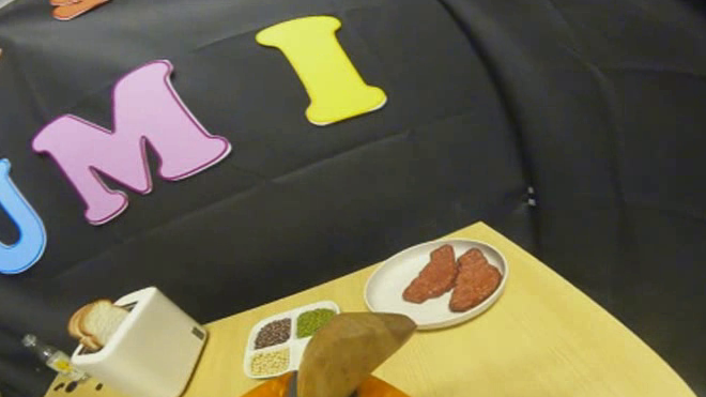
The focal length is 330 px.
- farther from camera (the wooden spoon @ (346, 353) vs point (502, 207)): Point (502, 207)
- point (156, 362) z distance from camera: 35 cm
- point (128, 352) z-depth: 32 cm
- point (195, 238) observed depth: 59 cm
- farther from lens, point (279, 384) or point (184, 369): Point (184, 369)
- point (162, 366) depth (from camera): 36 cm
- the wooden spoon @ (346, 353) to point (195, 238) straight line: 58 cm
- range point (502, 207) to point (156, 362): 82 cm
